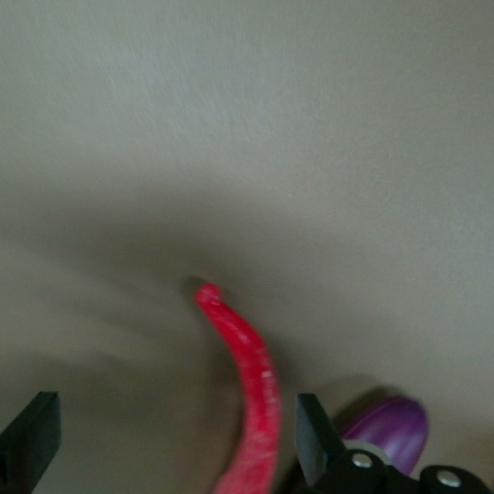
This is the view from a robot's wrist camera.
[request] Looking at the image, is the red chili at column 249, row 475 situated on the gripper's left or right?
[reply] right
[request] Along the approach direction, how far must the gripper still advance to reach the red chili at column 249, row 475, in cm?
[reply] 3.5 cm
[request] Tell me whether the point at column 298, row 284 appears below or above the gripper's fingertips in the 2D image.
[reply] above
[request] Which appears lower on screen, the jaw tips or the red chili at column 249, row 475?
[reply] the red chili at column 249, row 475
